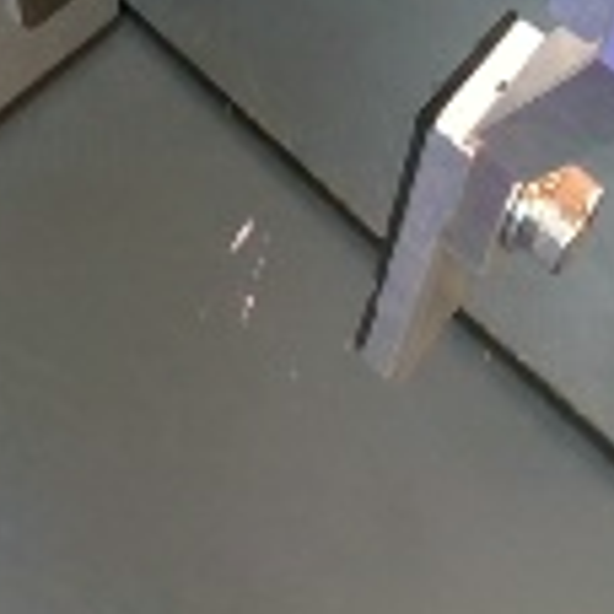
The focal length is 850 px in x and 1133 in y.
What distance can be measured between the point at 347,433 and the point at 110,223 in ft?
0.415

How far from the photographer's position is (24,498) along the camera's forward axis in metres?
0.305

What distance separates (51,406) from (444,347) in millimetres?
164

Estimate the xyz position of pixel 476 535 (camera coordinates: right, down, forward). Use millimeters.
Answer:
(62, 64, 330)

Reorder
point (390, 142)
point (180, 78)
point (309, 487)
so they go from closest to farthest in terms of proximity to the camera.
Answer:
point (309, 487), point (390, 142), point (180, 78)

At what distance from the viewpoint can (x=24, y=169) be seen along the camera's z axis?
1.247ft

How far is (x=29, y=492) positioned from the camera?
0.306 m

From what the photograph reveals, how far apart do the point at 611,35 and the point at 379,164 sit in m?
0.291

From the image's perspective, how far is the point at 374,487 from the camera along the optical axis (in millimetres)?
333

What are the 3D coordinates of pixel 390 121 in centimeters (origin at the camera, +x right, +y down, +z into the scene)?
(3.5, -6.1, 38.3)

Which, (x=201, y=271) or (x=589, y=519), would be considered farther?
(x=201, y=271)

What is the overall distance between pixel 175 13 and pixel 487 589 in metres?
0.252

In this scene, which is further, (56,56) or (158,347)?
(56,56)

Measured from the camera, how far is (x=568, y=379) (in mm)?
357

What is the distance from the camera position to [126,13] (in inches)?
17.35

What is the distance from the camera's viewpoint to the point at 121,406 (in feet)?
1.085

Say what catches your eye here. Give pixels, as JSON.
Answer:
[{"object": "small round silver screw", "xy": [557, 207]}]

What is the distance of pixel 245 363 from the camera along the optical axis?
1.146 feet
